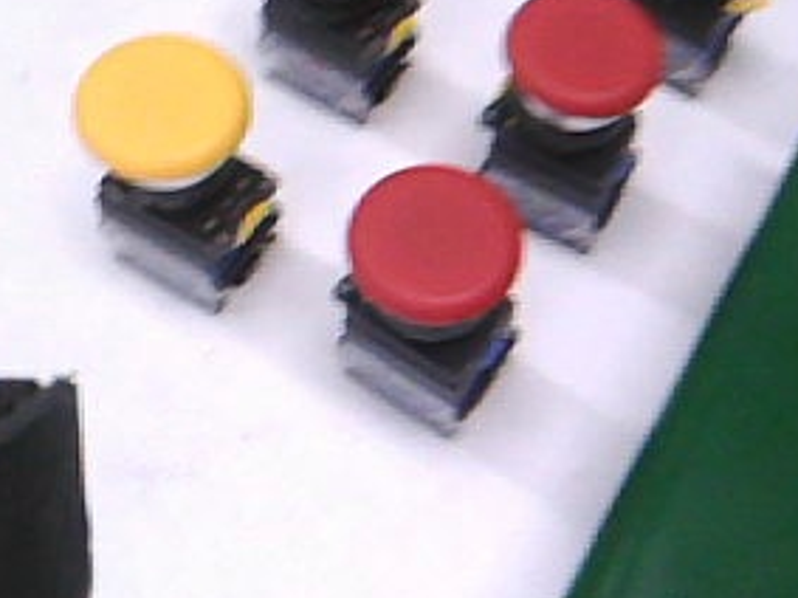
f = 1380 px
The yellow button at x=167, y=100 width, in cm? I'd say 3.7 cm.
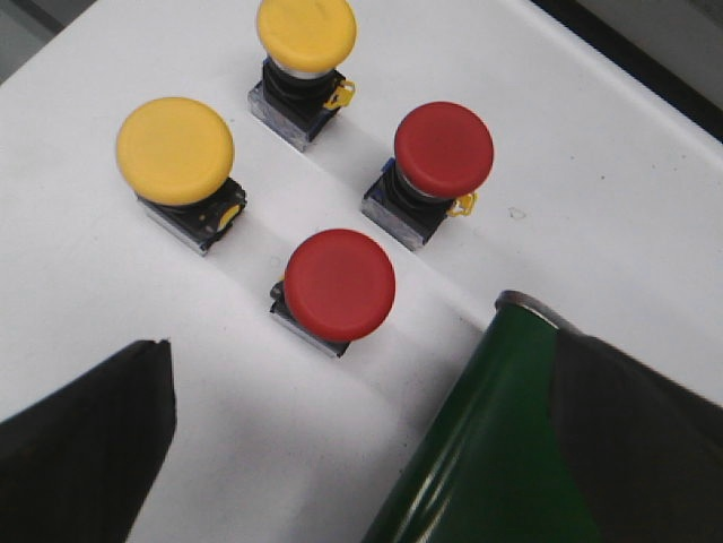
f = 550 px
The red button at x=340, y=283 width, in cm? I'd say 3.8 cm.
